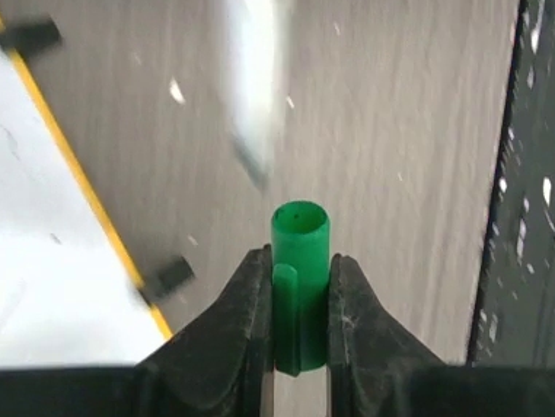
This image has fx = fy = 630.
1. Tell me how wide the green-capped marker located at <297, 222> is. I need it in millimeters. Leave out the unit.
10
